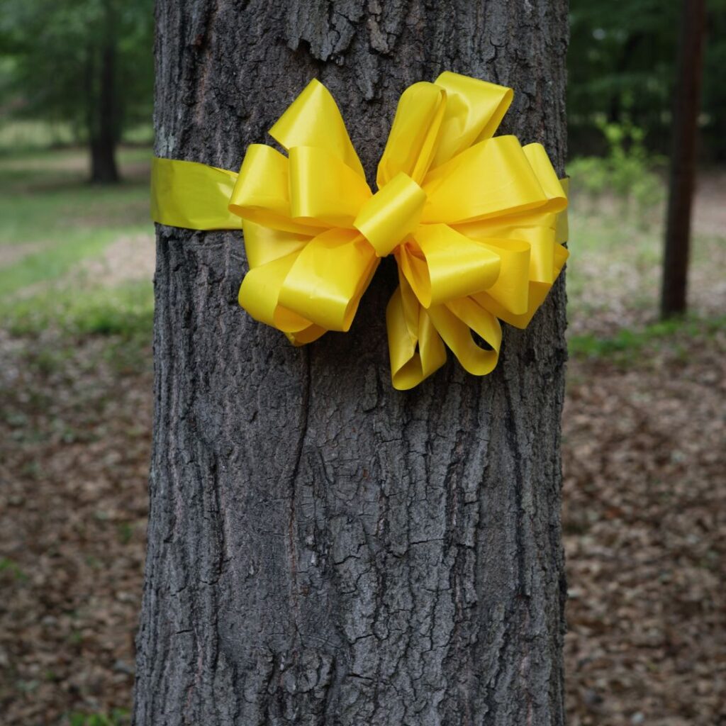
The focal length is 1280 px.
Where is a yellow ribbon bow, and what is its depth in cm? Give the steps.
Pixel: (413, 214)
Edge pixels: (152, 200), (564, 240)
Size in pixels = sqrt((564 - 152)**2 + (240 - 200)**2) = 414 px
Physical size ~ 35.0 cm
Distance = focal length * physical size / size in pixels = 1280 * 35.0 / 414 = 108.2 cm
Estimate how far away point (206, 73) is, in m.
1.154
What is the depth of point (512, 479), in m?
1.189
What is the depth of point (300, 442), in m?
1.169
